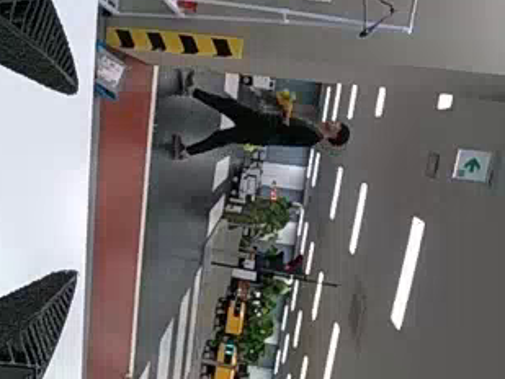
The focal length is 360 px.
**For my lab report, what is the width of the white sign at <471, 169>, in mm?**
Roughly 238 mm.

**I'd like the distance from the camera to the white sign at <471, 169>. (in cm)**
Roughly 262.4 cm.

